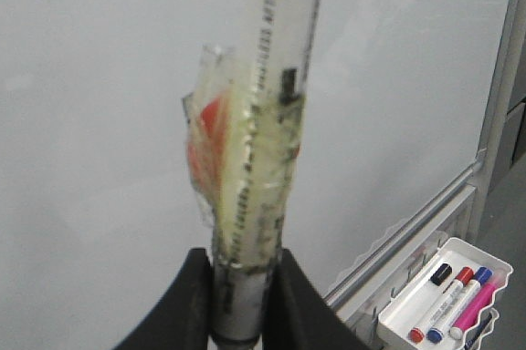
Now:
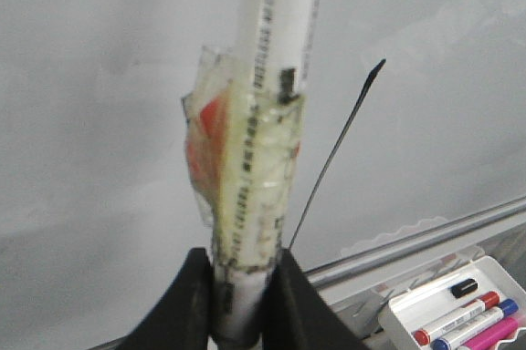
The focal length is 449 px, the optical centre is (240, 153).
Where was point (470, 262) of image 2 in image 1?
[438, 249]
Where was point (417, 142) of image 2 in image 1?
[306, 223]
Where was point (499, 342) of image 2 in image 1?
[481, 310]
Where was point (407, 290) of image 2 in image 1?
[390, 299]
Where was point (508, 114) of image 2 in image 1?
[370, 164]
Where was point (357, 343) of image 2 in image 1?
on the gripper
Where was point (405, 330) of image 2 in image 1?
[400, 336]
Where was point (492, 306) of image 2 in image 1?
[469, 280]
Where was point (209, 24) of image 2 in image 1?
[108, 268]
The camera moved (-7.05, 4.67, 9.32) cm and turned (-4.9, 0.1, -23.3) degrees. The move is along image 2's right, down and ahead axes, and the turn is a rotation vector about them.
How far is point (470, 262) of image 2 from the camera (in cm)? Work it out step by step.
Match in image 1: (438, 249)
Lens distortion: small
Corrected for the turn = (438, 249) rotated by (4.9, -0.1, 23.3) degrees = (388, 279)
Shift in x = 388 - 470 = -82 px
Pixels from centre = 388 - 240 = 148 px
Depth = (focal length * move right - pixels from centre * move ahead) / shift = (449 * (-7.05) - 148 * 9.32) / (-82) = (-3165.45 - 1379.36) / (-82) = -4544.81 / (-82) = 55.4 cm
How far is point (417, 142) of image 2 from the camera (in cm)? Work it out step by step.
Match in image 1: (306, 223)
Lens distortion: small
Corrected for the turn = (306, 223) rotated by (4.9, -0.1, 23.3) degrees = (279, 205)
Shift in x = 279 - 417 = -138 px
Pixels from centre = 279 - 240 = 39 px
Depth = (focal length * move right - pixels from centre * move ahead) / shift = (449 * (-7.05) - 39 * 9.32) / (-138) = (-3165.45 - 363.48) / (-138) = -3528.93 / (-138) = 25.6 cm
